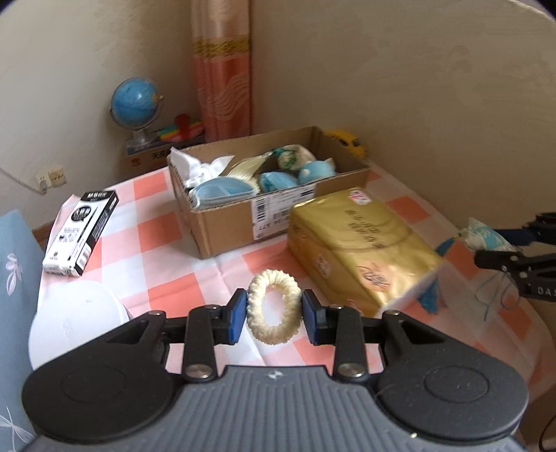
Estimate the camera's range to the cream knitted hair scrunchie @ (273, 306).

approx. 0.237 meters

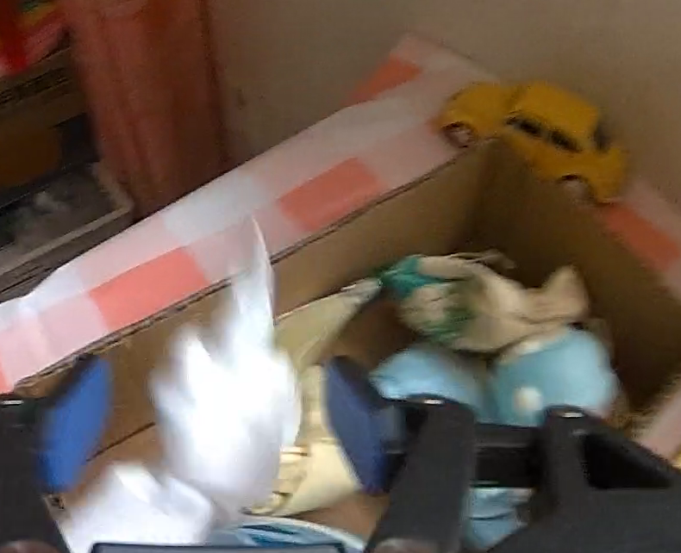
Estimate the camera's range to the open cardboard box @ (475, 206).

approx. 0.297 meters

